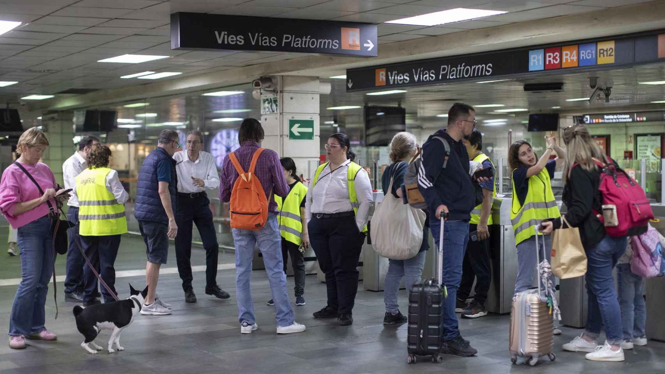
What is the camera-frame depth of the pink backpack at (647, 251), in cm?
569.5
